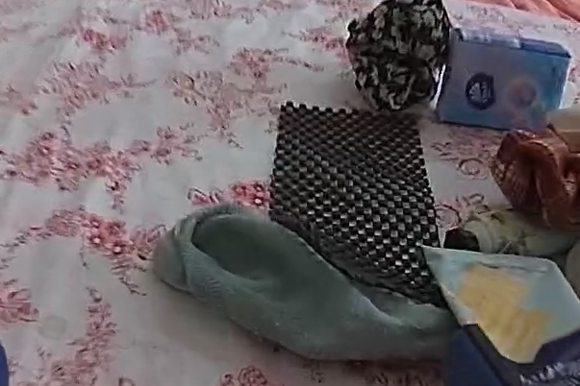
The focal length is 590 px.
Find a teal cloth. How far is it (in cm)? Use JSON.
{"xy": [281, 278], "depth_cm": 21.0}
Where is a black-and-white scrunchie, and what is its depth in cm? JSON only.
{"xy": [401, 48], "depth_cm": 30.3}
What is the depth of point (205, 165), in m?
0.28
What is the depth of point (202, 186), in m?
0.27
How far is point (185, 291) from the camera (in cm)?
22.4
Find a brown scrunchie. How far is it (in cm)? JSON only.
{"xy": [569, 173], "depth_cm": 22.0}
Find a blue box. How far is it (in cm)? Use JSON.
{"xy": [502, 82], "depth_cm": 29.8}
